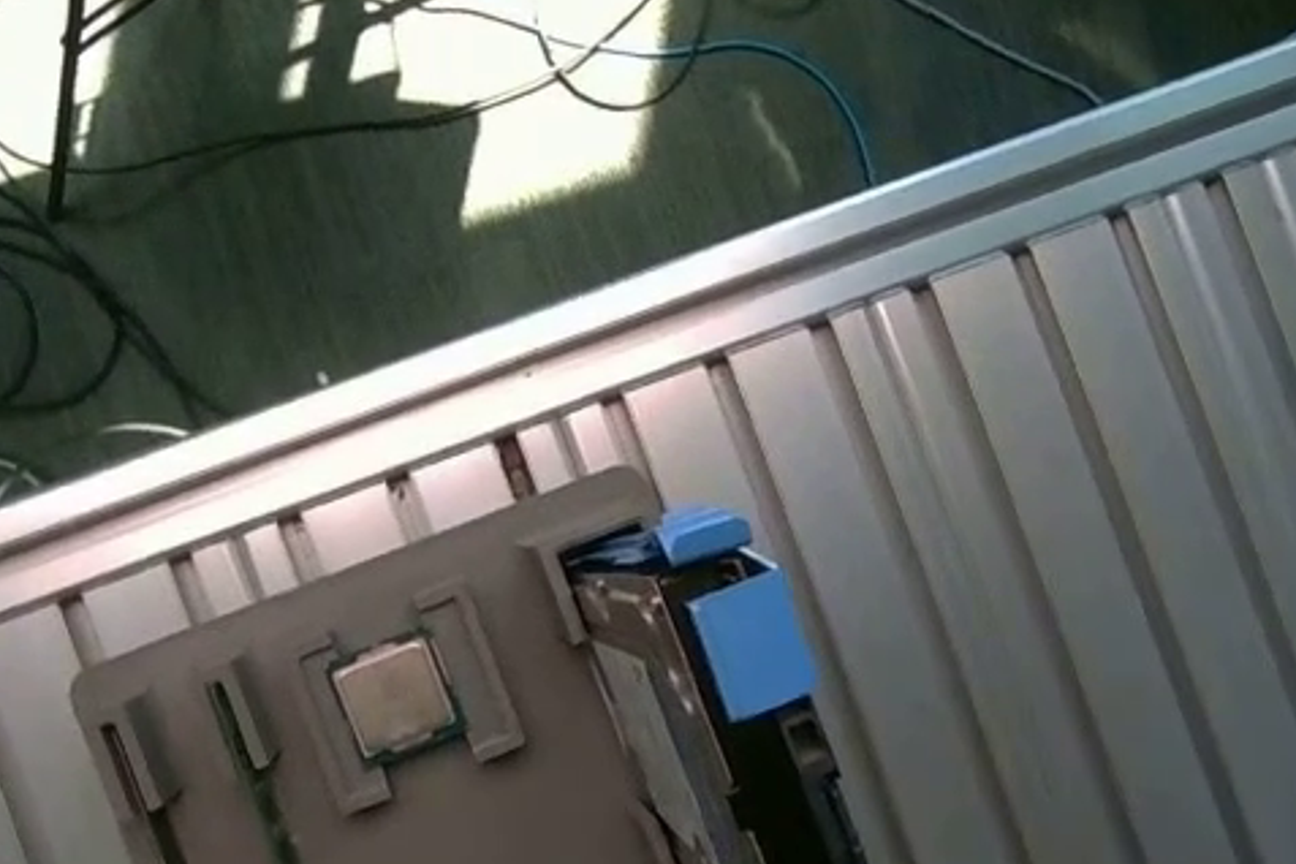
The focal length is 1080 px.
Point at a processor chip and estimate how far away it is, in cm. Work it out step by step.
Pixel: (395, 699)
Edge pixels: (375, 650), (415, 748)
Size in the image = √((415 − 375)² + (748 − 650)²) = 106 px
Physical size ≈ 3.5 cm
Depth = focal length × physical size ÷ size in the image = 1080 × 3.5 ÷ 106 = 35.7 cm
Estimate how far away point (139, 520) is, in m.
0.371
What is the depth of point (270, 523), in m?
0.373
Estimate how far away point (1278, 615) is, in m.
0.388
